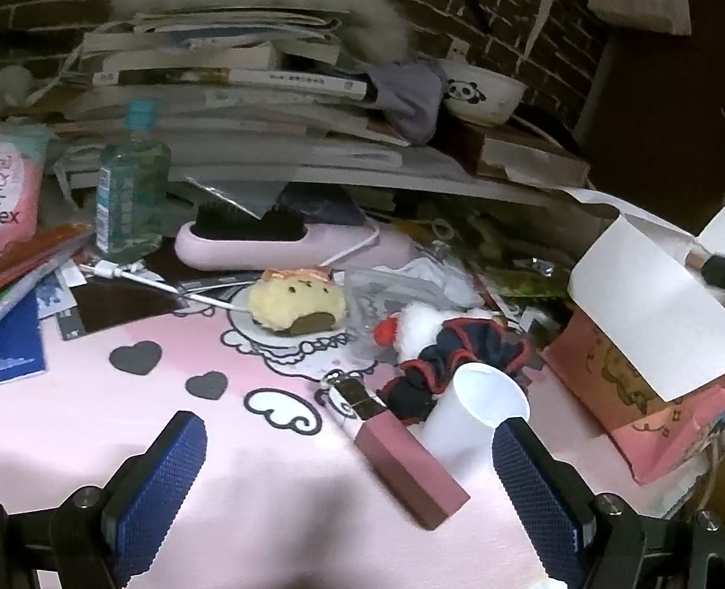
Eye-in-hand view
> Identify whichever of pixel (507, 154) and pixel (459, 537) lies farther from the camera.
It would be pixel (507, 154).
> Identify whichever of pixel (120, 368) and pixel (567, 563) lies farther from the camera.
It would be pixel (120, 368).
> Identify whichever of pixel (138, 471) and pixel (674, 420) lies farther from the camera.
It would be pixel (674, 420).
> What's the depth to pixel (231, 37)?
27cm or so.
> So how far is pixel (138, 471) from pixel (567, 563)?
Roughly 10cm.
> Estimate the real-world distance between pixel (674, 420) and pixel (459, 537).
They're about 17cm apart.
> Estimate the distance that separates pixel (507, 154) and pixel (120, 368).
38cm
